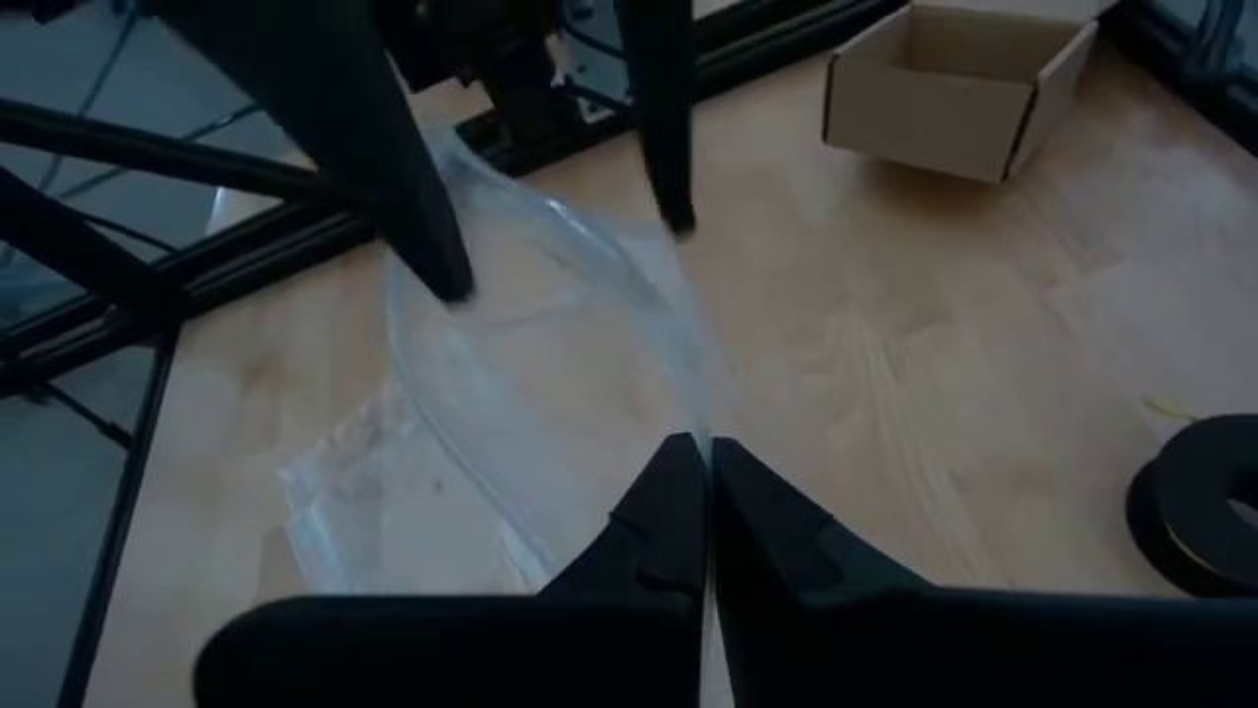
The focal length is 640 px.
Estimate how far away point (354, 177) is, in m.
0.10
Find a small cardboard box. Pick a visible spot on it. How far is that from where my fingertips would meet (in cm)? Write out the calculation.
Where the fingertips would meet: pixel (697, 465), depth ~ 10.9 cm
Small cardboard box: pixel (950, 81), depth ~ 31.1 cm
Forward = object depth - fingertip depth = 31.1 - 10.9 = 20.2 cm
Right of the fingertips ~ 14.4 cm
Down from the fingertips ~ -15.4 cm
Straight-line distance = sqrt(forward**2 + right**2 + down**2) = sqrt(20.2**2 + 14.4**2 + (-15.4)**2) = 29.2 cm
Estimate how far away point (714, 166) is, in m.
0.44
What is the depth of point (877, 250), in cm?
36.7
